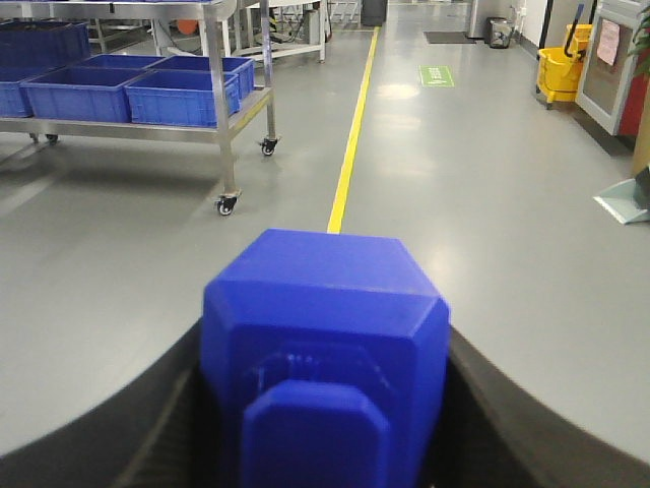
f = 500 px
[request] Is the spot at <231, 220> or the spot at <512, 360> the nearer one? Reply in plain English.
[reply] Comparing how far the spot at <231, 220> and the spot at <512, 360> are from the camera, the nearer is the spot at <512, 360>.
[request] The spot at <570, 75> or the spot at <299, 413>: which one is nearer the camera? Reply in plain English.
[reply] Weighing the spot at <570, 75> against the spot at <299, 413> for camera distance, the nearer is the spot at <299, 413>.
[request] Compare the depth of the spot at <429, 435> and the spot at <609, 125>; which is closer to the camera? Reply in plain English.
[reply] Of the spot at <429, 435> and the spot at <609, 125>, the lower depth value goes to the spot at <429, 435>.
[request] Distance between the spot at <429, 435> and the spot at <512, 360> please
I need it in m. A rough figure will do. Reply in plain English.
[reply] The direct distance between the spot at <429, 435> and the spot at <512, 360> works out to 1.5 meters.
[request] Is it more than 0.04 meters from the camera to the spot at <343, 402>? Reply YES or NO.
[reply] YES
